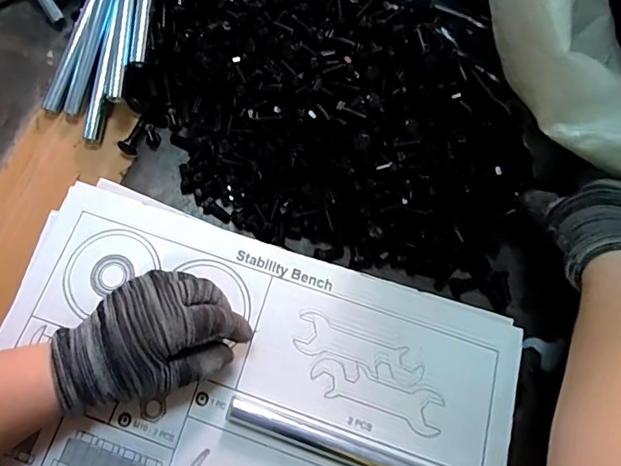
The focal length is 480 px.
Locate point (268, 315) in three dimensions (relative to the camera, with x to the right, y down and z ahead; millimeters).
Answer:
(-34, 62, 370)

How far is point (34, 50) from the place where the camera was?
17.09 inches

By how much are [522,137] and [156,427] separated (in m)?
0.394

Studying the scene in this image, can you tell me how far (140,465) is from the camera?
326 millimetres

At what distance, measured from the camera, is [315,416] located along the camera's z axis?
0.354 meters

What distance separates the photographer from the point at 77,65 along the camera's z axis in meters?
0.414

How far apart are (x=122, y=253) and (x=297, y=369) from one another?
161mm

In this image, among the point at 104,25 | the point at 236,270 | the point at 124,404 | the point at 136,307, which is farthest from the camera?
the point at 104,25

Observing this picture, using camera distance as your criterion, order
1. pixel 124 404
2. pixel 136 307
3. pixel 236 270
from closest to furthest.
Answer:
1. pixel 136 307
2. pixel 124 404
3. pixel 236 270

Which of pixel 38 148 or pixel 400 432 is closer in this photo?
pixel 400 432

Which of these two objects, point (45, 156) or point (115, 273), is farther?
point (45, 156)

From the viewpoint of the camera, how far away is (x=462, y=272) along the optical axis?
0.434 metres

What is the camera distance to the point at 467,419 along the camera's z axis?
0.370 metres

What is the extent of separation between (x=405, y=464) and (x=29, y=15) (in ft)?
1.723

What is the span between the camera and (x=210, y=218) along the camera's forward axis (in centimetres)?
41.4

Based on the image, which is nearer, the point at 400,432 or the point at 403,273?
the point at 400,432

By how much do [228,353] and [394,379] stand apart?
0.407 feet

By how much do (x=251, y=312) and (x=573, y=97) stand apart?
0.904ft

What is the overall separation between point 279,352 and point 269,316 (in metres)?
0.027

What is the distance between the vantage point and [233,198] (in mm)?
417

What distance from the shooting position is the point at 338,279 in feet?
1.265

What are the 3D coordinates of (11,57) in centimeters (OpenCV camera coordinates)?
(-29.6, -17.3, 42.9)

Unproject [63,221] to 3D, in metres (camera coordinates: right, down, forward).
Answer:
(-0.203, -0.009, 0.371)
